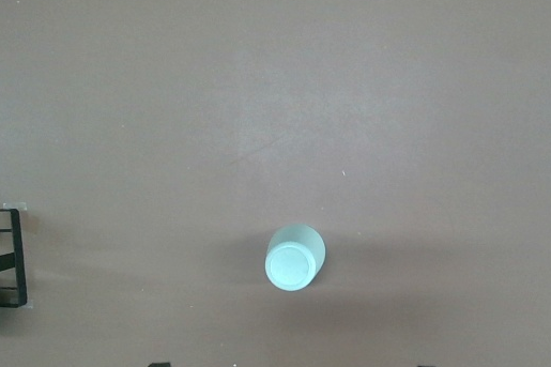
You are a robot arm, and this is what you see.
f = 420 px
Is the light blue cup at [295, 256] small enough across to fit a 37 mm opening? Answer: No.
